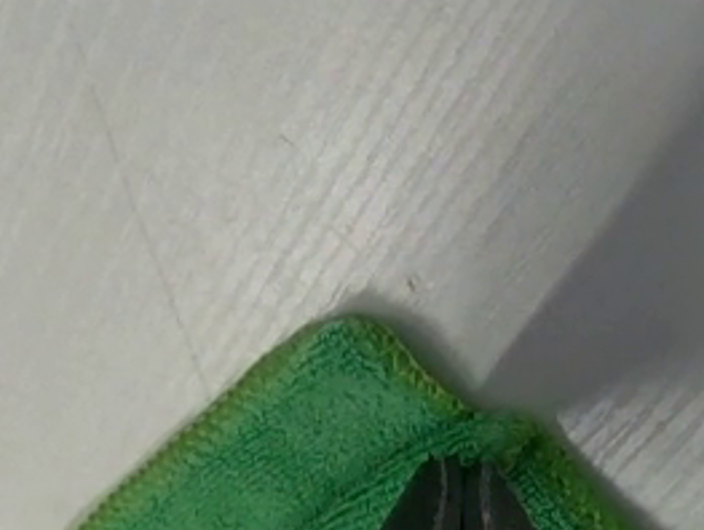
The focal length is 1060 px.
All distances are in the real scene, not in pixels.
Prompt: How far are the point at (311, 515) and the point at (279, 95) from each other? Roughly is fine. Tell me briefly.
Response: They're about 67 millimetres apart.

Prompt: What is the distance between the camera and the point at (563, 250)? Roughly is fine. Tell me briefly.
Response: Around 135 millimetres.

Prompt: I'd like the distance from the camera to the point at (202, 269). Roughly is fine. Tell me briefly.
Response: 159 millimetres or so.

